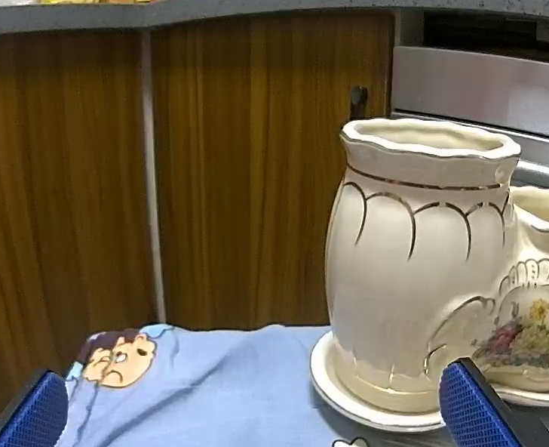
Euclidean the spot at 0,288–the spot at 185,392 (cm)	58
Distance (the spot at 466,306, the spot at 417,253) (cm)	3
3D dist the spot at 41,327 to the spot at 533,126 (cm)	80
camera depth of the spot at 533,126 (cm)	41
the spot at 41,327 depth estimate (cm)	74
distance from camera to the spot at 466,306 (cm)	18
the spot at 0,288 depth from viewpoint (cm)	66
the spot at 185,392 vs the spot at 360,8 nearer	spot at 185,392
